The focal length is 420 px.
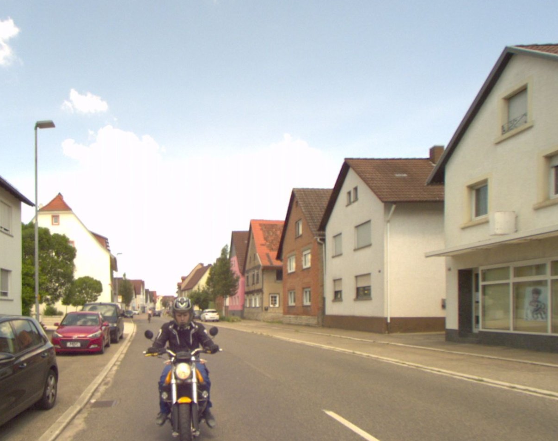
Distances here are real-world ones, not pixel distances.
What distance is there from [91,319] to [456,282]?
1306 centimetres

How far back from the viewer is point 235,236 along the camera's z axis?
59.1 metres

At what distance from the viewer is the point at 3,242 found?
16639mm

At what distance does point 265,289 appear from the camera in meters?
45.3

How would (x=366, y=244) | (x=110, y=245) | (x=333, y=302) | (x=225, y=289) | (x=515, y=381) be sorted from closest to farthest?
(x=515, y=381)
(x=366, y=244)
(x=333, y=302)
(x=225, y=289)
(x=110, y=245)

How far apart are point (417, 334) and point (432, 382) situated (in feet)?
41.1

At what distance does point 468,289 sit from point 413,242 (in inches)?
234

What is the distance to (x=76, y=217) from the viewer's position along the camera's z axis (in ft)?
153

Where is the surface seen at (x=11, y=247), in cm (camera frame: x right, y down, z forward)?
(-1235, 97, 1748)

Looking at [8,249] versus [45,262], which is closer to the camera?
[8,249]

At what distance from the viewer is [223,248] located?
165 feet

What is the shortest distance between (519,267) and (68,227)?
147ft

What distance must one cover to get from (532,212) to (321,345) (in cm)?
804

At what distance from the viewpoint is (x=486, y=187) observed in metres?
16.3

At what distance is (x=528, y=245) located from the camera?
13.5 metres

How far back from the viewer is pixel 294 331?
26.6m

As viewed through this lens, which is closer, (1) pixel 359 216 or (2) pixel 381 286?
(2) pixel 381 286

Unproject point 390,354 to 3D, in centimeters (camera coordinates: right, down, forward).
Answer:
(348, 442, 1441)

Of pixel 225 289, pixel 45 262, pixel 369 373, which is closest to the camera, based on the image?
pixel 369 373

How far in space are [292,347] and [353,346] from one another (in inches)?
90.2

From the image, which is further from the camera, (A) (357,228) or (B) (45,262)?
(A) (357,228)

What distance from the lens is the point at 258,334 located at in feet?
81.1

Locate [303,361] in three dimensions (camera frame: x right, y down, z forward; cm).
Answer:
(67, 416, 1242)
